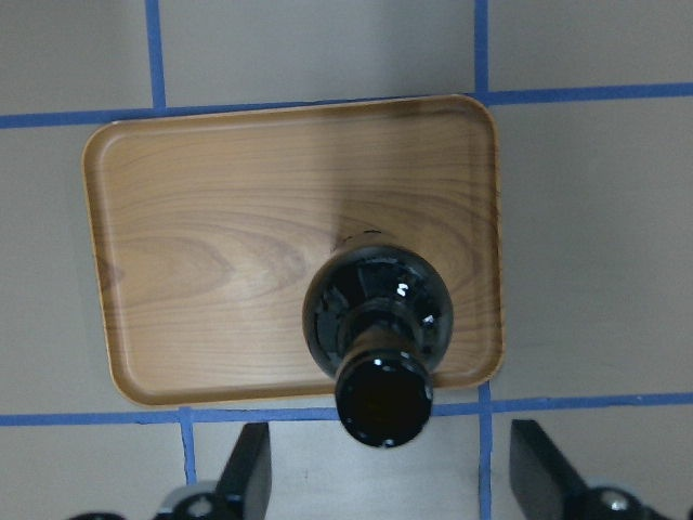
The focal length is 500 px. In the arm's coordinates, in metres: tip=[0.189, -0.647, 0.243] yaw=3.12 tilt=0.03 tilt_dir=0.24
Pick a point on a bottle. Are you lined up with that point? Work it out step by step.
Bottle: at (376, 306)
Spot straight below the gripper: (373, 300)
Gap right in the image ≈ -0.003 m
Gap up in the image ≈ 0.035 m
Image right, in the arm's axes = (cos(yaw), sin(yaw)) = (cos(3.12), sin(3.12)) = (-1.000, 0.022)
Image up, in the arm's axes = (-sin(yaw), cos(yaw)) = (-0.022, -1.000)
Move = gap right × image right + gap up × image up = -0.003 × (-1.000, 0.022) + 0.035 × (-0.022, -1.000) = (0.002, -0.035) m
Target = tip + move = (0.189, -0.647) + (0.002, -0.035) = (0.191, -0.682) m
Length of the move = √(0.002² + (-0.035)²) = 0.035 m
Lined up (within 0.02 m)? 0.035 ≥ 0.02, so no
